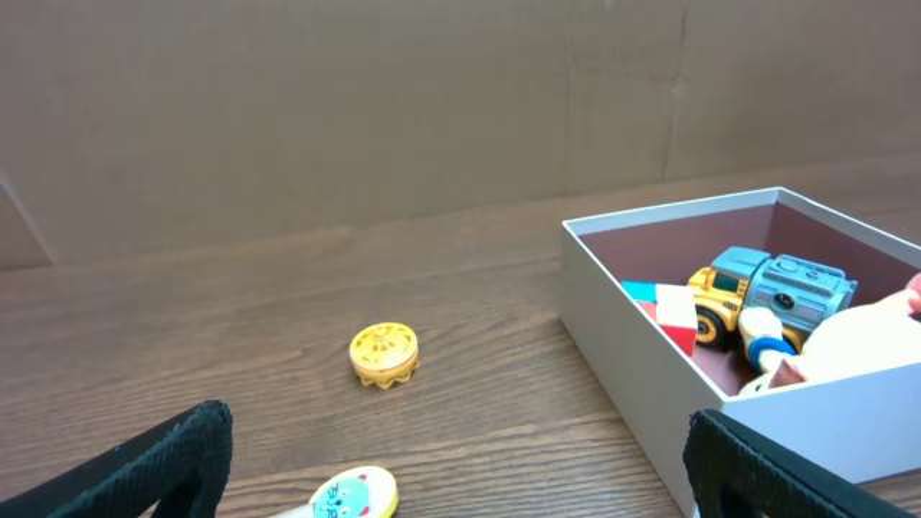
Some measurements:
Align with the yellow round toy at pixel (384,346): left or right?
Left.
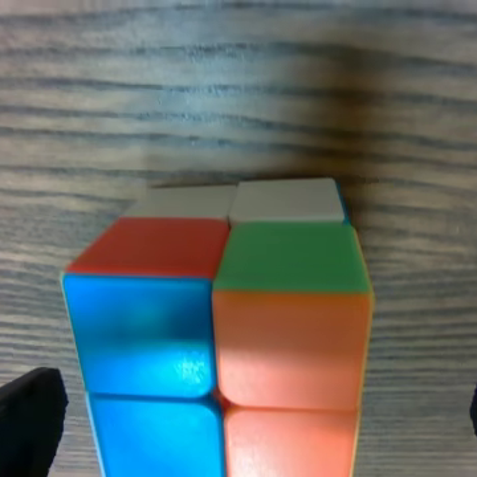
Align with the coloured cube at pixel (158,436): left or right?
Left.
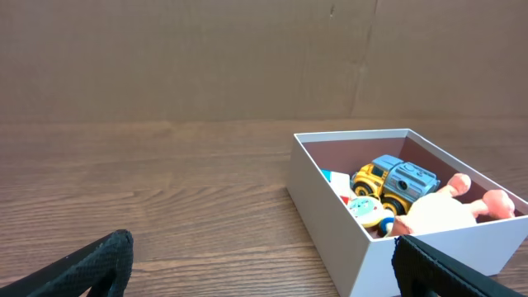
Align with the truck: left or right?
Right.
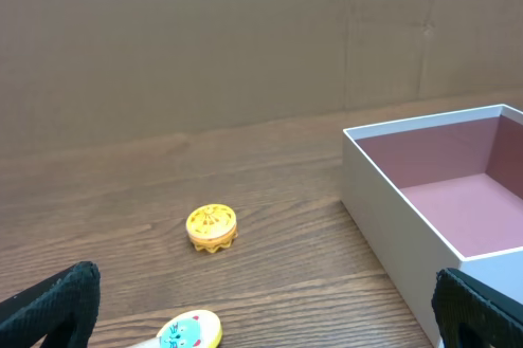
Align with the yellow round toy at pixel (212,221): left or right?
Left.
